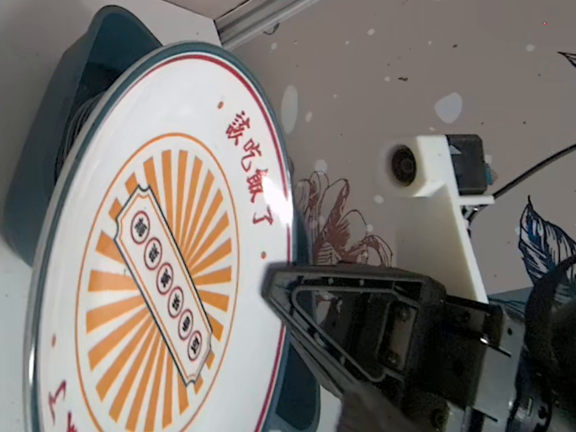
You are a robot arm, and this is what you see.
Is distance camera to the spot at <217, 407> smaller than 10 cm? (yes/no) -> no
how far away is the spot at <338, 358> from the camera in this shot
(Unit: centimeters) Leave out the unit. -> 31.1
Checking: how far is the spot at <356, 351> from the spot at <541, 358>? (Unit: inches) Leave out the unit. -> 3.8
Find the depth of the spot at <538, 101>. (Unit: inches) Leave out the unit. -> 29.3
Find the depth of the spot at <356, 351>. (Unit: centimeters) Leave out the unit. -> 32.6
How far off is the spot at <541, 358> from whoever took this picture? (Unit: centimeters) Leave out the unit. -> 36.4
